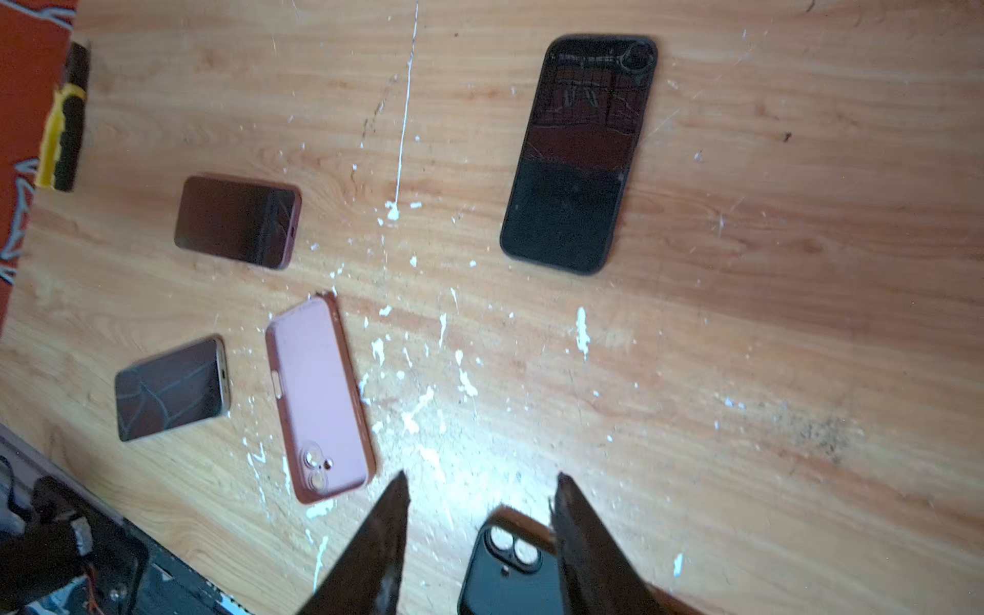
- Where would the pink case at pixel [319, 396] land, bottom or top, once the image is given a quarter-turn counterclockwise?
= bottom
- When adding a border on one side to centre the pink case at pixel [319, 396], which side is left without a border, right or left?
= right
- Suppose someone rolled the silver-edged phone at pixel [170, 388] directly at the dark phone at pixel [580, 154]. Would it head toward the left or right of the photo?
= right
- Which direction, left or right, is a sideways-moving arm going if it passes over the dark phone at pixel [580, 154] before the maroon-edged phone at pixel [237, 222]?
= left
